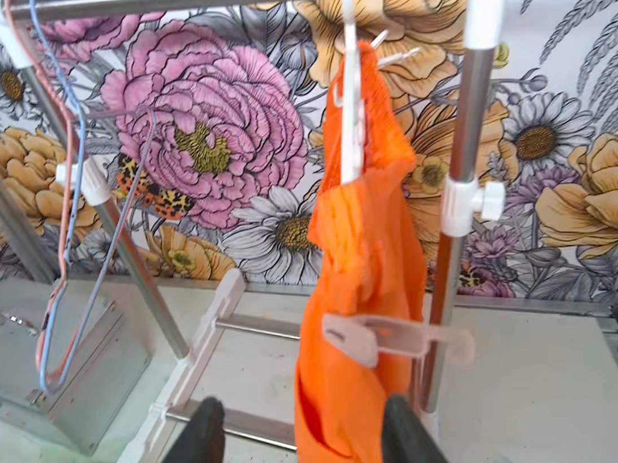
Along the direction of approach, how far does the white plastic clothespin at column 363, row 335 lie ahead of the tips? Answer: The approach-axis offset between the TCP and the white plastic clothespin at column 363, row 335 is 5.9 centimeters.
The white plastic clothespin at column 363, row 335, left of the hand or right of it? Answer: The side of the gripper that the white plastic clothespin at column 363, row 335 is on is the right.
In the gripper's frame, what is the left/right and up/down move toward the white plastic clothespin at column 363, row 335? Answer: Aligning the claw with the white plastic clothespin at column 363, row 335 in gripper coordinates takes 2.5 centimeters to the right and 3.7 centimeters down.
